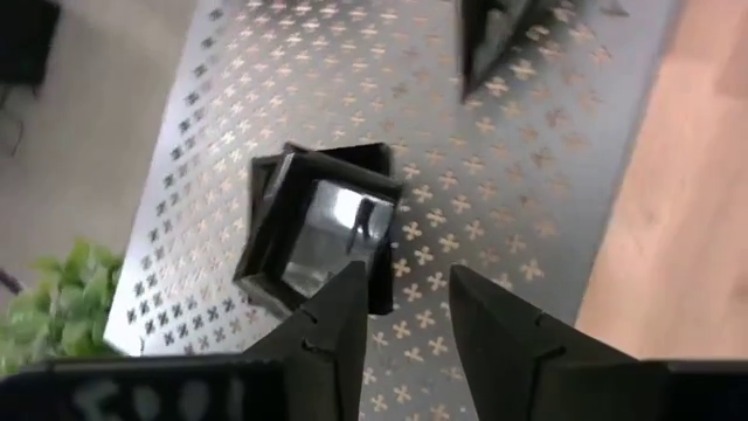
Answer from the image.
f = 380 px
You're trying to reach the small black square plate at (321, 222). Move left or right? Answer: Easy: left.
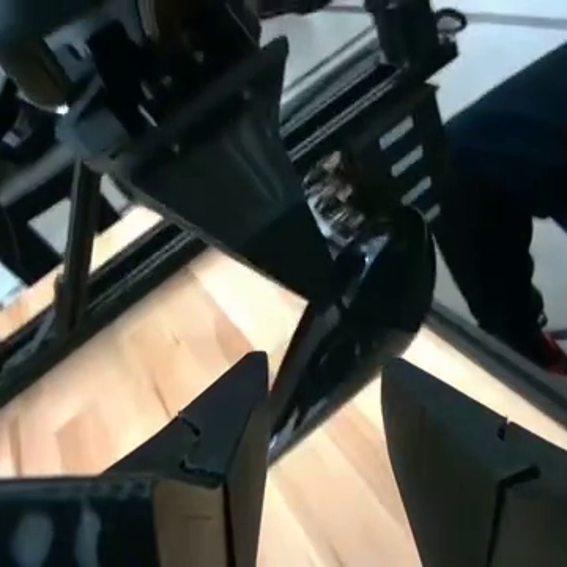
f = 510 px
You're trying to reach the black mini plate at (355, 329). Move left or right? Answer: Easy: right.
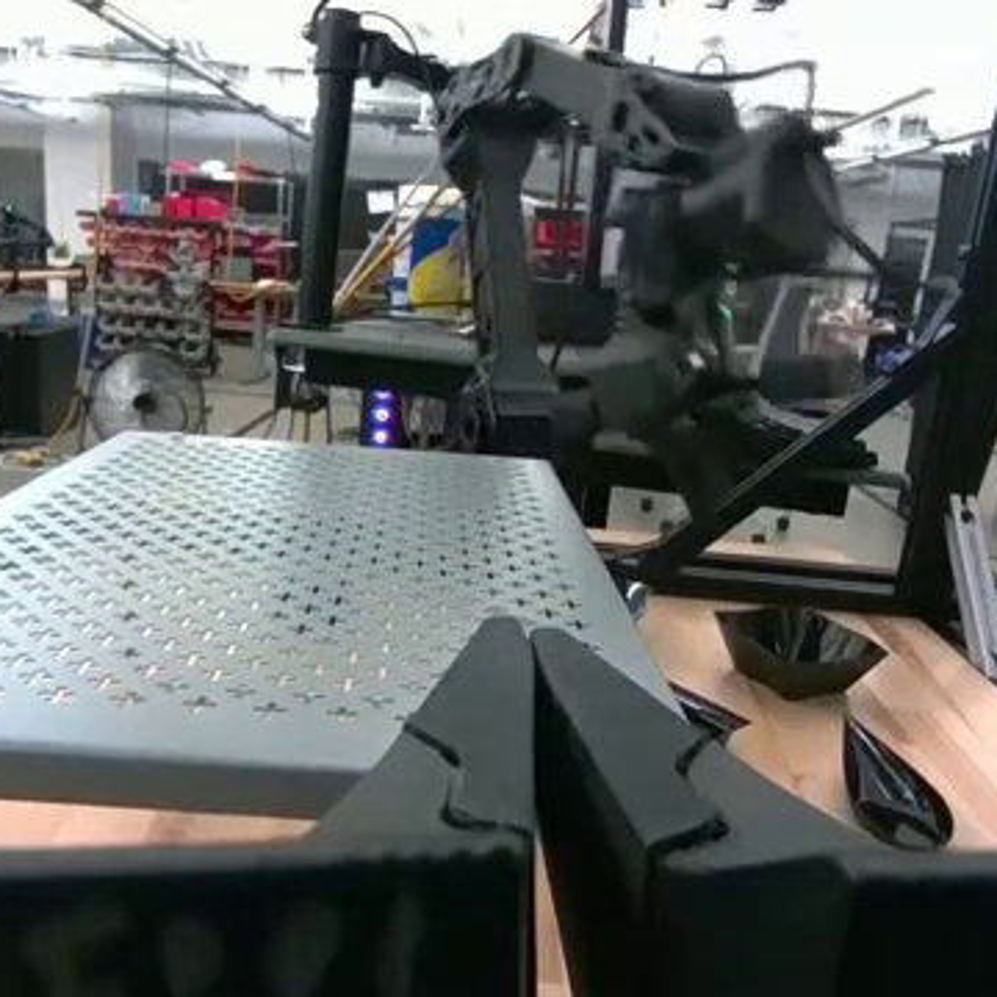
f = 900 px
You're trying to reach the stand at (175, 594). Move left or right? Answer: Easy: left.
